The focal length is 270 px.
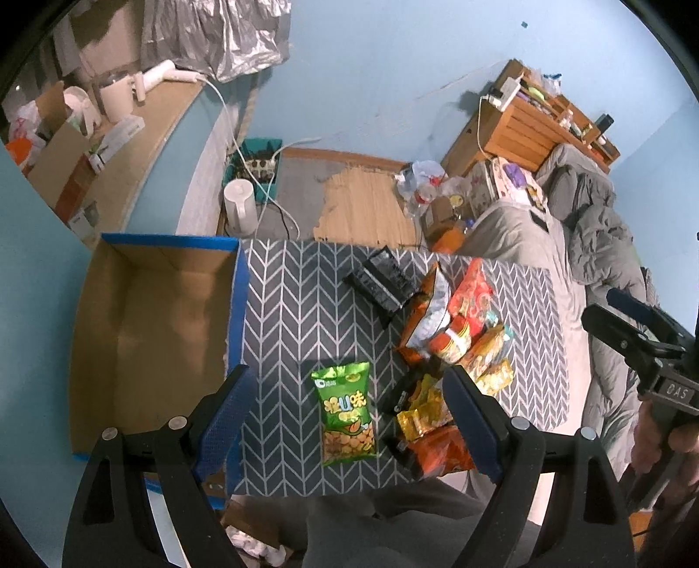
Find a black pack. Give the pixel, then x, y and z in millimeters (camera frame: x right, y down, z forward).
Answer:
(379,283), at (47, -16, 392)

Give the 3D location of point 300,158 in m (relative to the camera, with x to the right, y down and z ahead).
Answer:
(-0.266, -0.761, 1.353)

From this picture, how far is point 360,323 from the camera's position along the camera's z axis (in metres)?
0.397

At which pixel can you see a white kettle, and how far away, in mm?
(239,208), 914 mm

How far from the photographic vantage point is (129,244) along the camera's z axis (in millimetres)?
265

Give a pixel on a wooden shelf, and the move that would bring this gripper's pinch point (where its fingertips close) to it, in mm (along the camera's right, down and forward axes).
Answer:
(511, 125), offset (775, -831, 774)

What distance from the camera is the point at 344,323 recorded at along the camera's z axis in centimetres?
39.1

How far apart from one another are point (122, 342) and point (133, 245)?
0.152 meters

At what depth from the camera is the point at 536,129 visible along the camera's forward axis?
895 mm

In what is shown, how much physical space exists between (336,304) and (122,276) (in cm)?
34.4

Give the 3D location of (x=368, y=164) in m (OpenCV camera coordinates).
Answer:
(0.124, -0.753, 1.430)

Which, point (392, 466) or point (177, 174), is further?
point (177, 174)

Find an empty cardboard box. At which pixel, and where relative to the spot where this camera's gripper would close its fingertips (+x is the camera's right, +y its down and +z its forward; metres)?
[144,332], offset (-0.300, 0.023, 0.180)

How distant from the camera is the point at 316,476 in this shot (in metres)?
0.308

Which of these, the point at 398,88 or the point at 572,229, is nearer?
the point at 398,88

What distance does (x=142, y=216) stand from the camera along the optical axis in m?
0.425

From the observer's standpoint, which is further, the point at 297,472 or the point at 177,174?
the point at 177,174

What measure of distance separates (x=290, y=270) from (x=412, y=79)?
112.1 centimetres

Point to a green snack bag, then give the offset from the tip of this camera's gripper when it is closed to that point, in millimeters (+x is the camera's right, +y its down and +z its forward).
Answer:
(346,412), offset (-1, 113, 182)

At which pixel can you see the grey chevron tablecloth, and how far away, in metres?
[297,315], 0.380 metres

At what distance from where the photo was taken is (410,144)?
1.295 meters

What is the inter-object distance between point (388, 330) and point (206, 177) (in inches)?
35.23

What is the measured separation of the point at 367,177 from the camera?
55.55 inches
